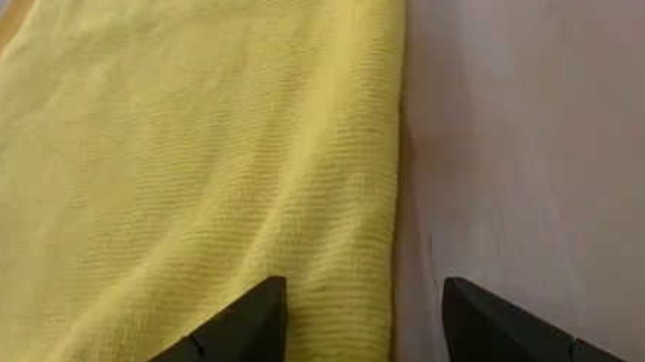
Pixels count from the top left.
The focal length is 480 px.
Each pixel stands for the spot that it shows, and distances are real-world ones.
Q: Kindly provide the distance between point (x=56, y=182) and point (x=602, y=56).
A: 7.1 inches
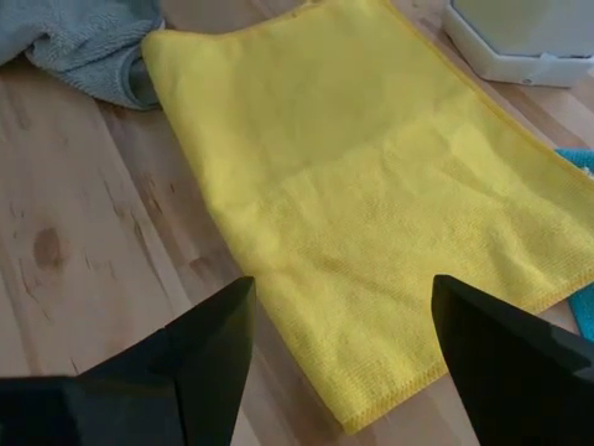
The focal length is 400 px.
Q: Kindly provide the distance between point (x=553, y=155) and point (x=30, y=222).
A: 13.8 inches
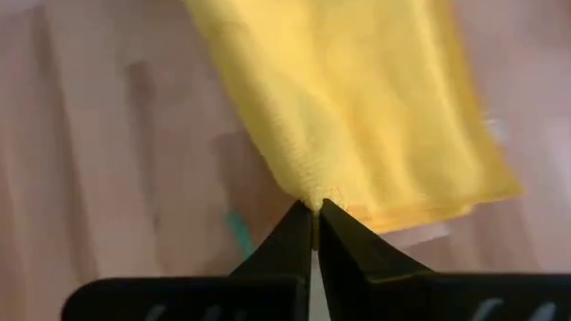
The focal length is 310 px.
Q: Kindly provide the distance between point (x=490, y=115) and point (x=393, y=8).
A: 3.8 inches
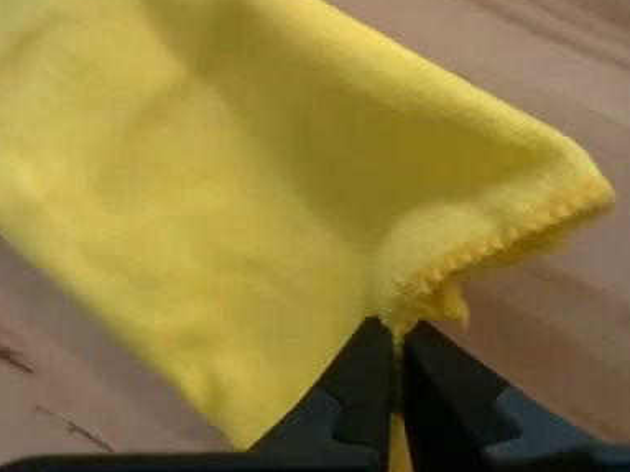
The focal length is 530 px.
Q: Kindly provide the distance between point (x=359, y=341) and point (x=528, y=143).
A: 2.3 inches
